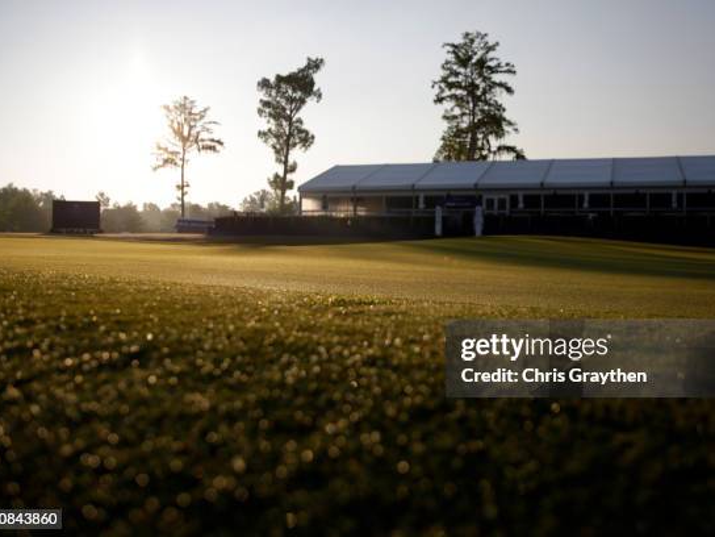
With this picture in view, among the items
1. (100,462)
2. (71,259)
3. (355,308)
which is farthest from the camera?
(71,259)

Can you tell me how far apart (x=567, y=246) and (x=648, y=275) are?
14.5m

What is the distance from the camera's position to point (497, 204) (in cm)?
5524

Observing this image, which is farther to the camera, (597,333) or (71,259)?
(71,259)

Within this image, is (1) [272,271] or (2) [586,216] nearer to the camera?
(1) [272,271]

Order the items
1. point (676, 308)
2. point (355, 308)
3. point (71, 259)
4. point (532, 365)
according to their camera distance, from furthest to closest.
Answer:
point (71, 259), point (676, 308), point (355, 308), point (532, 365)

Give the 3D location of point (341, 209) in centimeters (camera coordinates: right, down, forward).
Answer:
(-142, -507, 6198)

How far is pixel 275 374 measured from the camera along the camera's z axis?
5261 mm

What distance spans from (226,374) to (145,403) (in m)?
0.65

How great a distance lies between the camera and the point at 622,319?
711 centimetres

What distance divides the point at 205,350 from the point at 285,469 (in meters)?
1.95

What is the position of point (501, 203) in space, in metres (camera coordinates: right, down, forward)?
(11.16, -5.04, 55.20)

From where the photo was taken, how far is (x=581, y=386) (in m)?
4.94

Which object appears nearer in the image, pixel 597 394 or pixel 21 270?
pixel 597 394

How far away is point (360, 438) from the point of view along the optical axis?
437cm

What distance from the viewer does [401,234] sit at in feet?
154

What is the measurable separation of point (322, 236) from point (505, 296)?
3678cm

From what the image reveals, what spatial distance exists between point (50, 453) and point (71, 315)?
2593mm

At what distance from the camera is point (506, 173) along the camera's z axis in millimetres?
55102

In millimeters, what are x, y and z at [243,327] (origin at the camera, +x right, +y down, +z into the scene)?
(-1027, 528, 6485)

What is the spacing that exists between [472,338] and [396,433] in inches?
68.7

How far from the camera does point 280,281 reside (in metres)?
15.6

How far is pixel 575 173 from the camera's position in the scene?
172 feet
